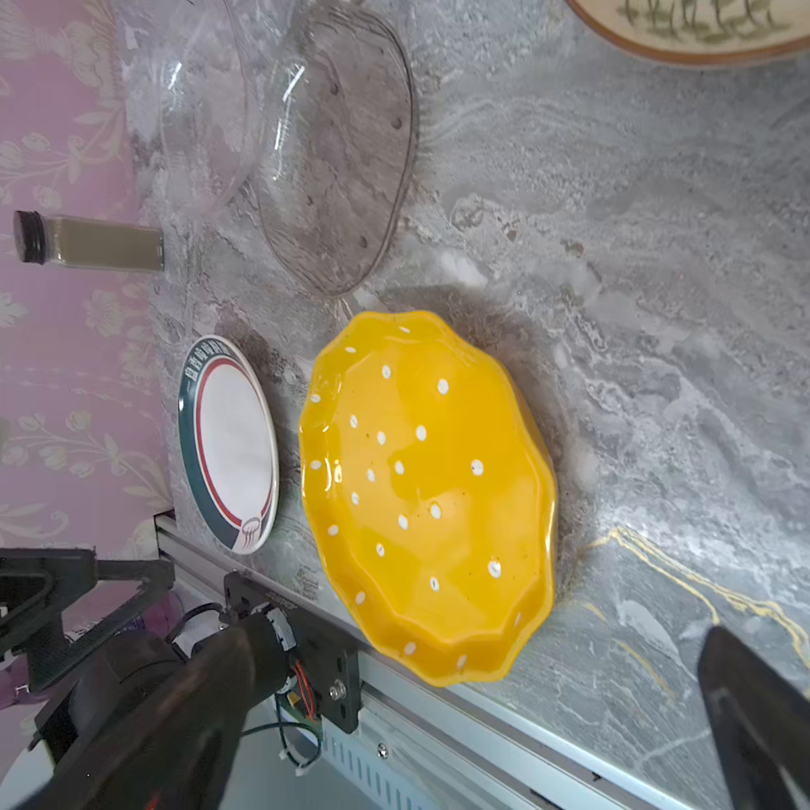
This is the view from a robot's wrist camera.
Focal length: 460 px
Input: If the camera swivels sideways, in which direction, right or left, does the pale yellow plate seen at 686,32 get centred before it is lost? Answer in JSON.
Output: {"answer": "right"}
Input: If arms enter from the left and right edges of the photo and the nearer arm always does the grasp, should the left arm take the pale yellow plate seen at 686,32? Answer in JSON.
Output: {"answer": "no"}
